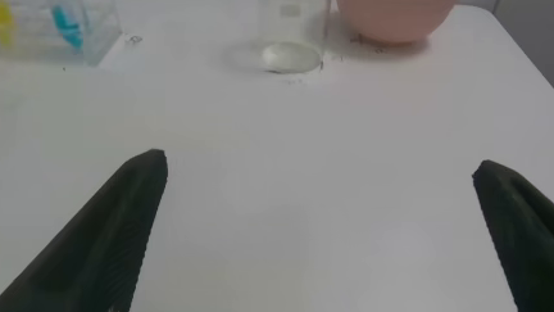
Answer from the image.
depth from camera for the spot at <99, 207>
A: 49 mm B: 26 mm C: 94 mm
C
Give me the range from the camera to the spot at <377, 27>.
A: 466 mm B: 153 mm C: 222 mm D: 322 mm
A
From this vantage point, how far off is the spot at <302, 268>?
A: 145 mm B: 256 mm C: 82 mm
B
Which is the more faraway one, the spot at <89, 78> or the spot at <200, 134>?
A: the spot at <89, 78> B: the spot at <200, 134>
A
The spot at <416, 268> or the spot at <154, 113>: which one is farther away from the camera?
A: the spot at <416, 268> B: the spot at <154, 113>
B
